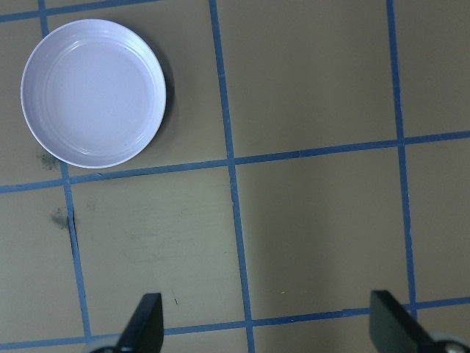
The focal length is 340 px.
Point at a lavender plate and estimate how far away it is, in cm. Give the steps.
Location: (94, 92)
Edge pixels: (92, 19), (92, 168)
Size in pixels = 168 - 19 = 149 px
Real size ~ 19.9 cm
Distance from the camera = focal length * real size / size in pixels = 340 * 19.9 / 149 = 45.4 cm
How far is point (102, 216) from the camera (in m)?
0.490
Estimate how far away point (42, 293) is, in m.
0.499
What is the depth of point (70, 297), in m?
0.498
